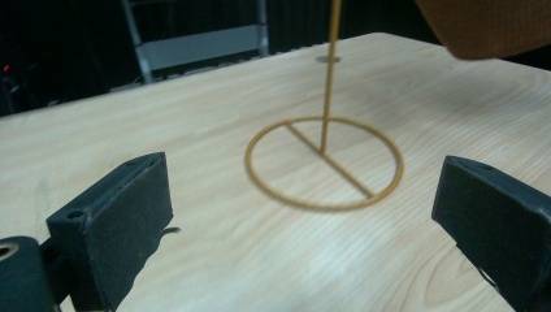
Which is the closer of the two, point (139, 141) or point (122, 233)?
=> Point (122, 233).
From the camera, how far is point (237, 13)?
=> 1924 mm.
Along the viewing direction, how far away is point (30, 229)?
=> 233 mm.
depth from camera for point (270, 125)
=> 350 mm.
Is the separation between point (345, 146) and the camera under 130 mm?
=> No.
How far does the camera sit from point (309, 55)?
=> 577 mm.
